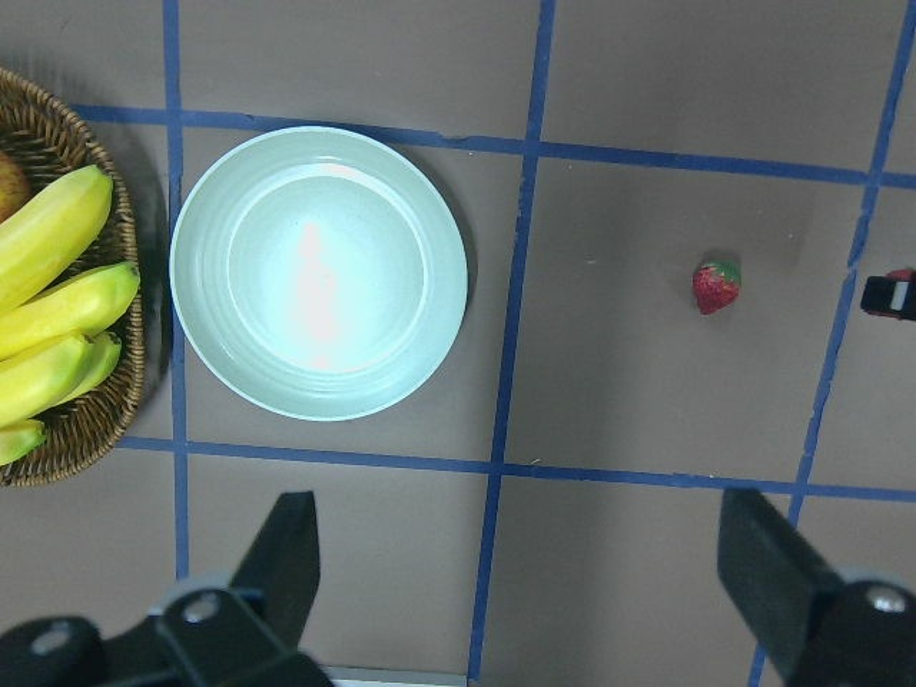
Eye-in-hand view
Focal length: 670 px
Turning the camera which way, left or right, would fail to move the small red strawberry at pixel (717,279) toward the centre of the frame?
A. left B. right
A
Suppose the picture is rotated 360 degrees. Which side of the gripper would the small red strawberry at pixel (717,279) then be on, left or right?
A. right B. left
A
